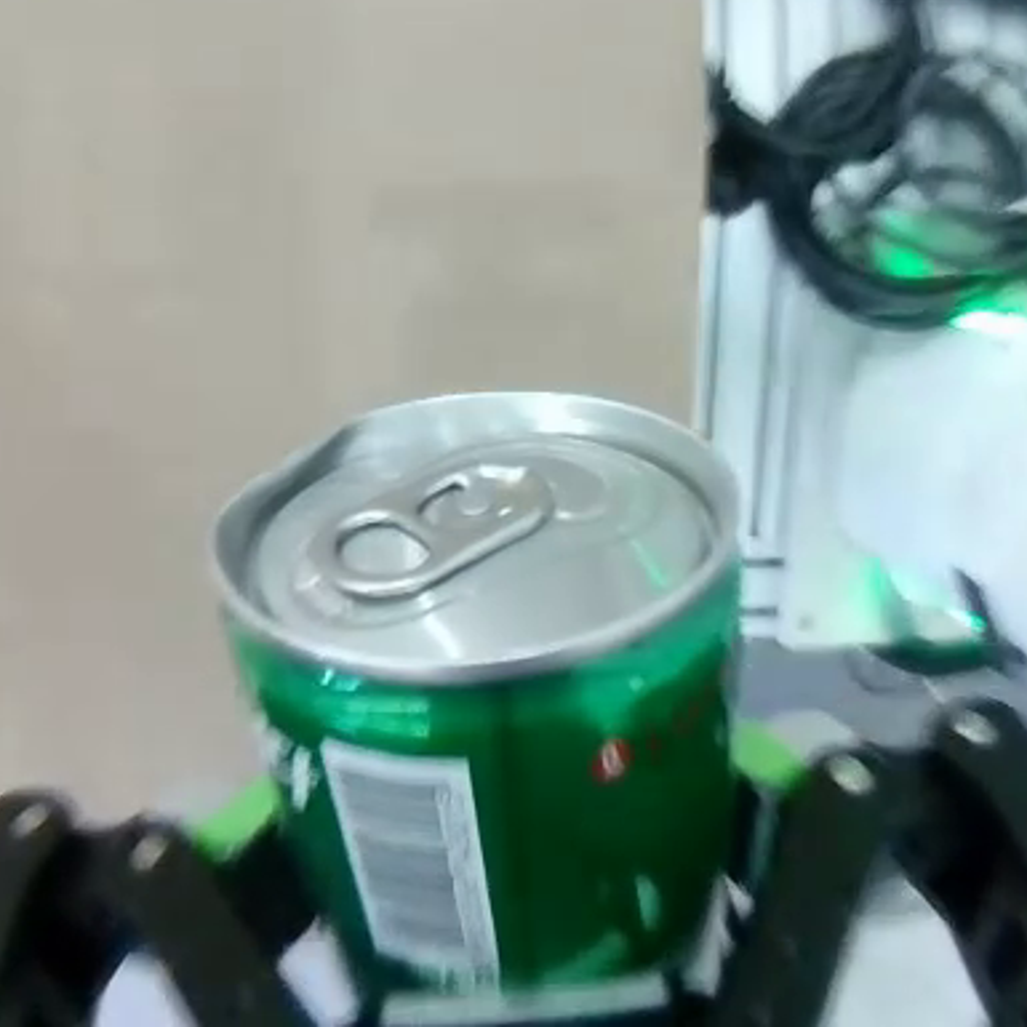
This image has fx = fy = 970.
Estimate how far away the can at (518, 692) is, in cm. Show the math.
True size ≈ 5.1 cm
Edge pixels: (252, 692), (729, 692)
Size in the image = 729 − 252 = 477 px
Distance from the camera = focal length × true size ÷ size in the image = 970 × 5.1 ÷ 477 = 10.4 cm
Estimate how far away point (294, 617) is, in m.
0.096
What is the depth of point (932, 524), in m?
0.381
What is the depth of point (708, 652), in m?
0.094
